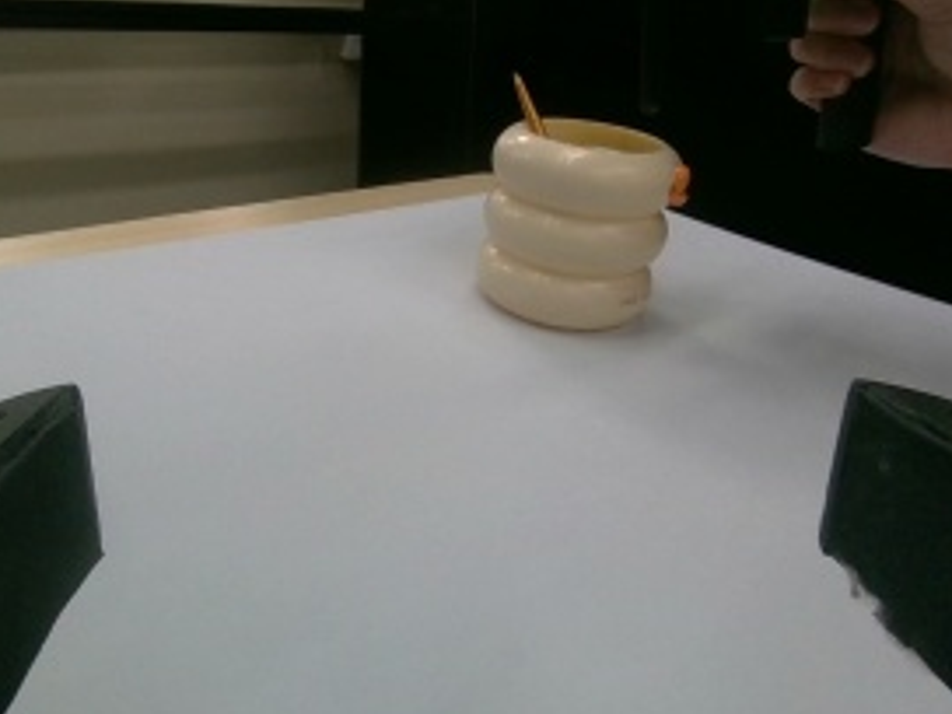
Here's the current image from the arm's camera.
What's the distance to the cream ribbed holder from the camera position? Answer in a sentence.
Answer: The cream ribbed holder sits about 0.387m away.
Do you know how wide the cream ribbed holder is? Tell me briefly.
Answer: About 0.097m.
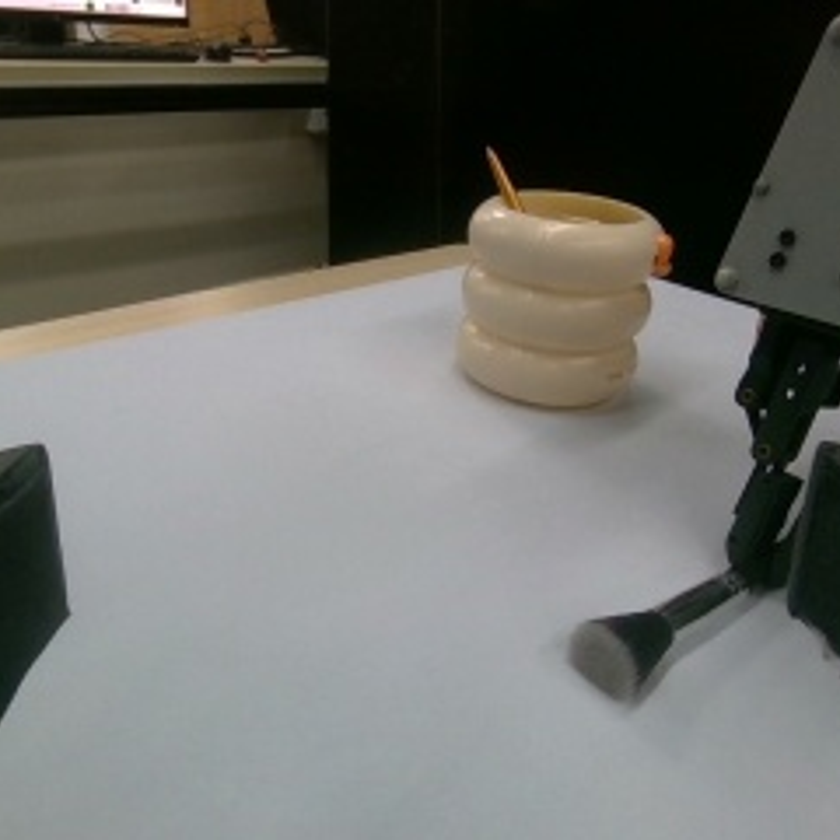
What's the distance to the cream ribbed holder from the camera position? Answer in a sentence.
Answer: The cream ribbed holder sits about 0.368m away.
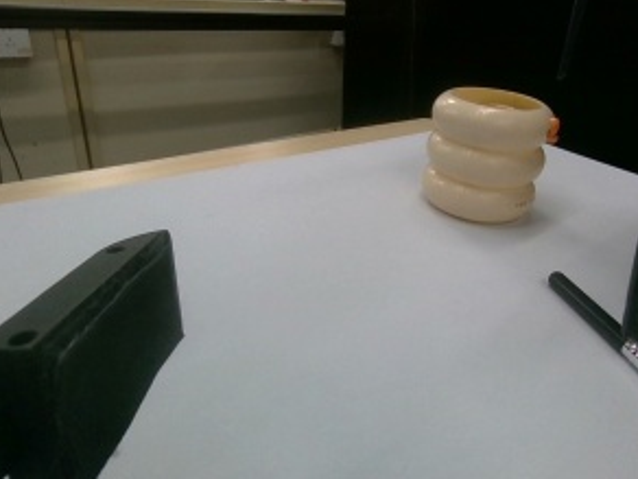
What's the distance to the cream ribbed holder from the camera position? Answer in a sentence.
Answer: The cream ribbed holder sits about 0.367m away.
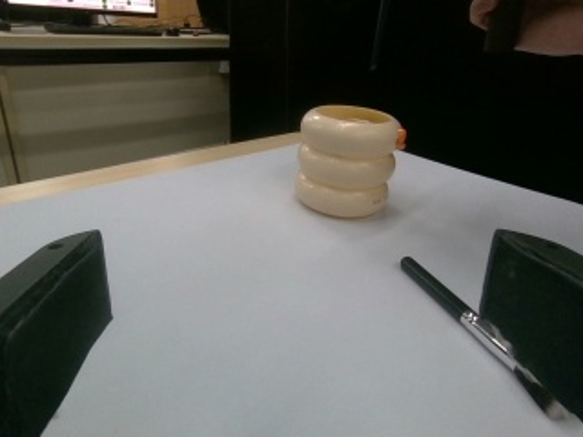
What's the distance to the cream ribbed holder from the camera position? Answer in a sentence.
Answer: The cream ribbed holder sits about 0.367m away.
